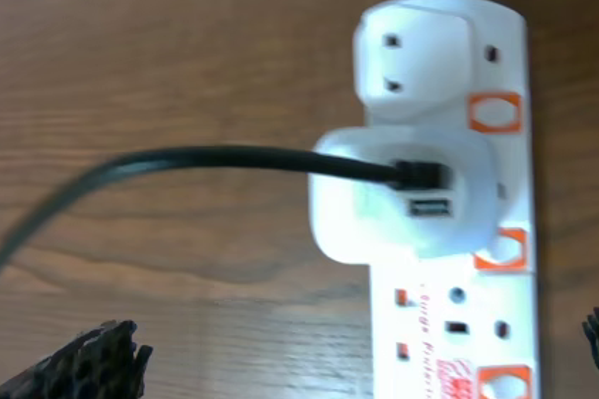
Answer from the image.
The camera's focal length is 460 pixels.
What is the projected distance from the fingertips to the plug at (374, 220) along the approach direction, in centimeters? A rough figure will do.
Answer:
Counting only the direction the gripper points, the plug at (374, 220) is ahead of the jaw tips by 7 cm.
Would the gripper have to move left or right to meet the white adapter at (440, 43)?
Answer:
With the gripper as reference, the white adapter at (440, 43) sits to the right.
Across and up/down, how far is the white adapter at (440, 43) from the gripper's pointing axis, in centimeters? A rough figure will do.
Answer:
The in-plane displacement from the gripper axis to the white adapter at (440, 43) amounts to 4 cm to the right and 4 cm up.
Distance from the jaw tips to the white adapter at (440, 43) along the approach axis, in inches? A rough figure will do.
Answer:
Counting only the direction the gripper points, the white adapter at (440, 43) is ahead of the jaw tips by 5 in.
